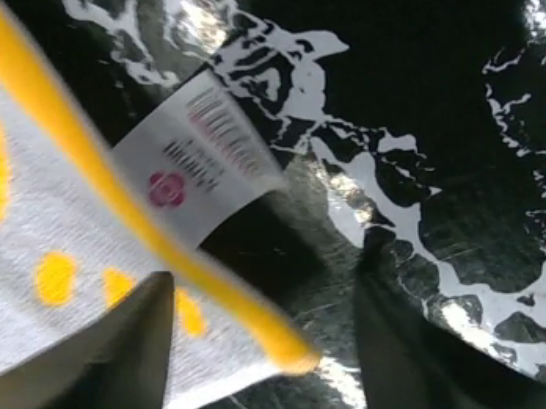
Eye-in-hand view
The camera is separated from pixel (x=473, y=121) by 12.2 cm.
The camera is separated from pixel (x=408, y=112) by 12.3 cm.
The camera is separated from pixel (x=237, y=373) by 15.6 cm.
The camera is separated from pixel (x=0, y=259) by 15.0 cm.
